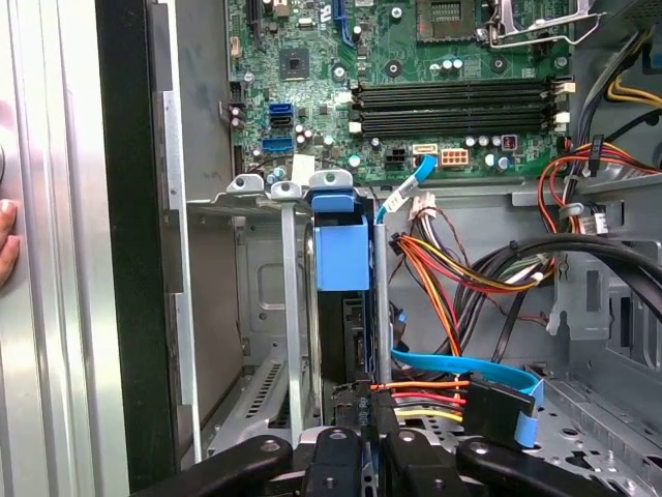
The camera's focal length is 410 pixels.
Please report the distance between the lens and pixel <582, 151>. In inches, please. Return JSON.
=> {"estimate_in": 10.4}
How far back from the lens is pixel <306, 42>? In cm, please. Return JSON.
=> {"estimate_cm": 29.6}
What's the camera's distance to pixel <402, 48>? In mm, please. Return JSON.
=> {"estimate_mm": 293}
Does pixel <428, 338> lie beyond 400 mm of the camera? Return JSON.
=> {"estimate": false}
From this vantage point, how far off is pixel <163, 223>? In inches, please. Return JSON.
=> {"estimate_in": 6.0}
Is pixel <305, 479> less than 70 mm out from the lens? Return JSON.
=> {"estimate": false}
